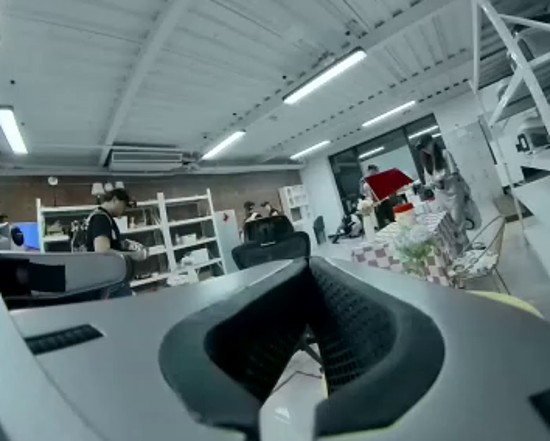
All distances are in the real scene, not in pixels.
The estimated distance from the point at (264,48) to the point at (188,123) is 2.04 meters.
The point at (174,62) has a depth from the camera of 2.07 meters.
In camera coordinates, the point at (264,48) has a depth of 2.10 meters.
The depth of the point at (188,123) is 3.63 meters.
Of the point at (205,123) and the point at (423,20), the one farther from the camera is the point at (205,123).
